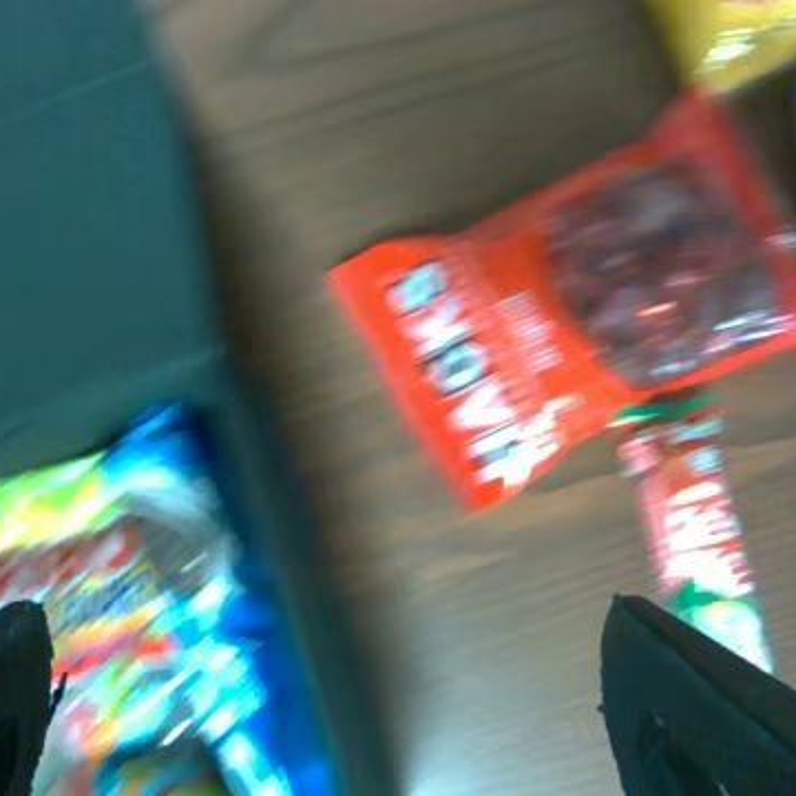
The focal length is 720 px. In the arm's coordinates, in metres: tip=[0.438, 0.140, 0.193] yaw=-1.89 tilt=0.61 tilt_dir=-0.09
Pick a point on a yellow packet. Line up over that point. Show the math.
Yellow packet: at (732, 36)
Spot straight below the gripper: (393, 562)
Offset right in the image ≈ 0.135 m
Offset up in the image ≈ 0.206 m
Image right, in the arm's axes = (cos(yaw), sin(yaw)) = (cos(-1.89), sin(-1.89)) = (-0.314, -0.949)
Image up, in the arm's axes = (-sin(yaw), cos(yaw)) = (0.949, -0.314)
Move = offset right × image right + offset up × image up = 0.135 × (-0.314, -0.949) + 0.206 × (0.949, -0.314) = (0.153, -0.193) m
Goal = tip + move = (0.438, 0.140) + (0.153, -0.193) = (0.591, -0.053) m
Distance to move = √(0.153² + (-0.193)²) = 0.246 m
Lined up before the move (within 0.02 m)? 0.246 ≥ 0.02, so no
